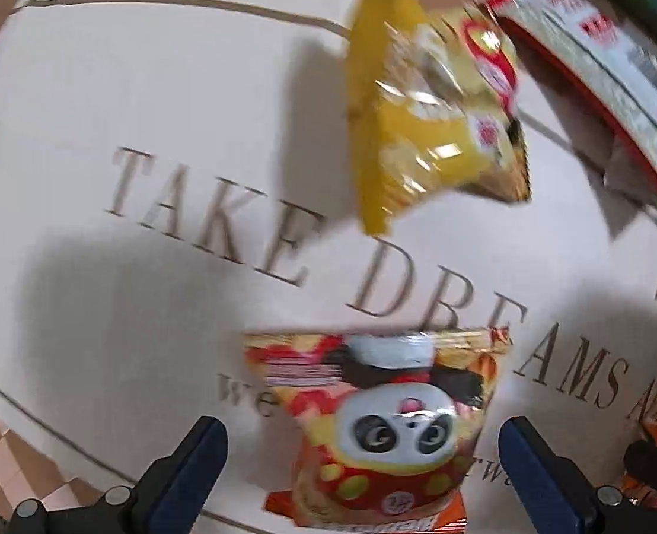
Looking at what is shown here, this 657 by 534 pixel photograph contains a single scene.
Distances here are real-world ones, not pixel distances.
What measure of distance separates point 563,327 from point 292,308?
5.53 inches

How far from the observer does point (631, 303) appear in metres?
0.16

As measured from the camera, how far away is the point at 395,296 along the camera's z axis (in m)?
0.16

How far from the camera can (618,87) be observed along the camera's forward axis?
132mm

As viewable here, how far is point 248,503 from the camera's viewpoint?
175 millimetres

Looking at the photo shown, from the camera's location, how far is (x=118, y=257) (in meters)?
0.17

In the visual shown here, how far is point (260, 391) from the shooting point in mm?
170

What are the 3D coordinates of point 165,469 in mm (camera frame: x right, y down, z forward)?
(-43, 49, 75)

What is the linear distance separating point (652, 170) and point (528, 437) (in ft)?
0.54

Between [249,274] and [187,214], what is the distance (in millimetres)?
43

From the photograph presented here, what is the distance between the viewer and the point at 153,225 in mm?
166

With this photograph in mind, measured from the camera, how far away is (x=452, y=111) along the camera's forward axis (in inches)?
4.69

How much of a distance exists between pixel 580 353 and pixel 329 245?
149 millimetres

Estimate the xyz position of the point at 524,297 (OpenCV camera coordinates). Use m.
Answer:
(0.097, 0.013, 0.162)

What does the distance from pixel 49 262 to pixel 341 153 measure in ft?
0.58

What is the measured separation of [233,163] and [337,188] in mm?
50

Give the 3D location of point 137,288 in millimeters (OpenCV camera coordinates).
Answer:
(-98, 8, 168)

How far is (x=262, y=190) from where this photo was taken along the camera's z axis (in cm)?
16.4
